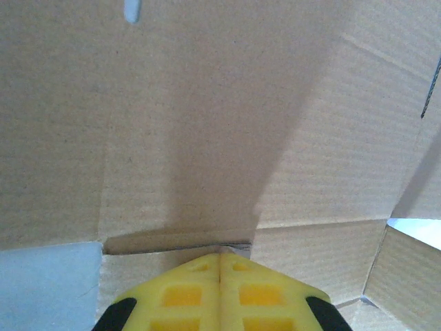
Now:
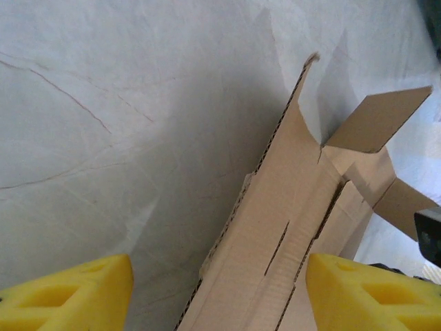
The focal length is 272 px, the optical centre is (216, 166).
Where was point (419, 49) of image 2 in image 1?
out of view
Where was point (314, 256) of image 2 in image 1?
on the gripper
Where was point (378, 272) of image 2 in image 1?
on the gripper
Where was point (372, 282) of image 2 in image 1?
on the gripper
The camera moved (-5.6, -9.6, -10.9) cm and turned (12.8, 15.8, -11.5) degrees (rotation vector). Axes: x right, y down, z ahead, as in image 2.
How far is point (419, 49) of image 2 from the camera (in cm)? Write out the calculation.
Same point in image 1: out of view, so can't triangulate
Estimated depth: about 29.8 cm
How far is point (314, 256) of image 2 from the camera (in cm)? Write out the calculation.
Same point in image 1: it moves with the camera, so can't triangulate
Estimated depth: about 8.7 cm
